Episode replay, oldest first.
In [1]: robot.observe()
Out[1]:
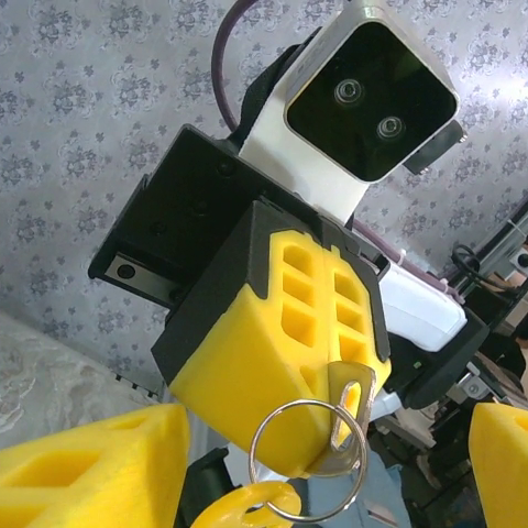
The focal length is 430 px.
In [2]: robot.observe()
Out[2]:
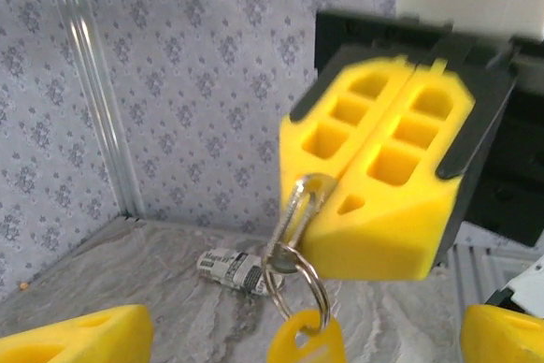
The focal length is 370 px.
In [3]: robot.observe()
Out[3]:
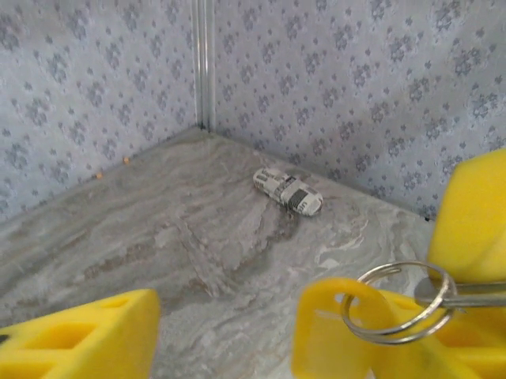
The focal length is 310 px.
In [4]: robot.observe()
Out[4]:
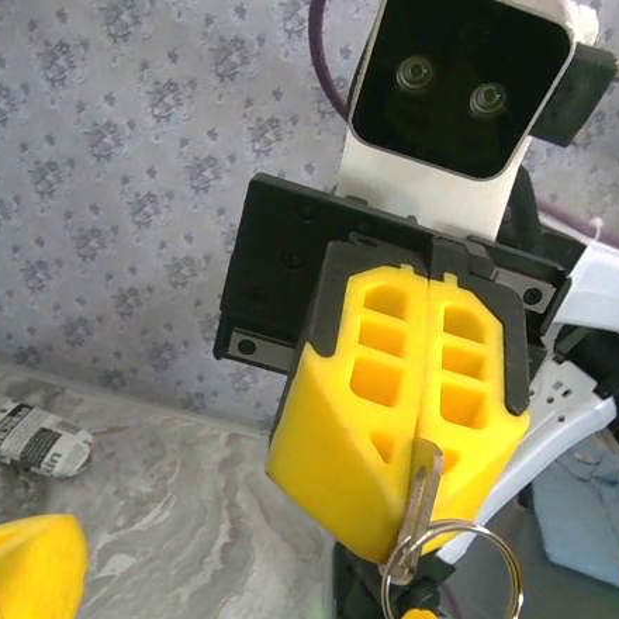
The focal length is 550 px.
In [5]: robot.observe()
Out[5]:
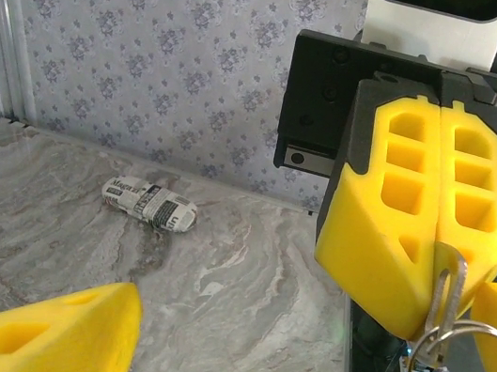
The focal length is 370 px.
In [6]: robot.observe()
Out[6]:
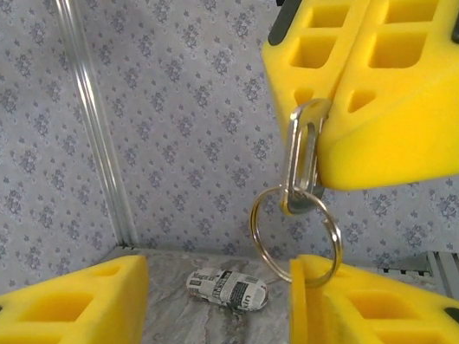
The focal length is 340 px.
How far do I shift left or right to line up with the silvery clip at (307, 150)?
Right 0.017 meters
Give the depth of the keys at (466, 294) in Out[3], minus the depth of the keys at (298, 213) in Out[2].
-0.025 meters
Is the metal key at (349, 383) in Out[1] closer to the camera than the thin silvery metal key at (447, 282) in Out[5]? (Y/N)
N
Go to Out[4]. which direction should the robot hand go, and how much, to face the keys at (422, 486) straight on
Right 0.011 meters, then up 0.008 meters
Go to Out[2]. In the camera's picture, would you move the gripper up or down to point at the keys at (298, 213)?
Up
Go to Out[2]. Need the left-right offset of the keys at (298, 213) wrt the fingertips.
Left 0.002 meters
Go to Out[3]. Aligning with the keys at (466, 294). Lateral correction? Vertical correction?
Right 0.039 meters, then up 0.029 meters
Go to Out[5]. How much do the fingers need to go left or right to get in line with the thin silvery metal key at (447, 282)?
Right 0.030 meters
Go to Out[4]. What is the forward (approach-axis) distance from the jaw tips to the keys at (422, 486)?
0.006 meters
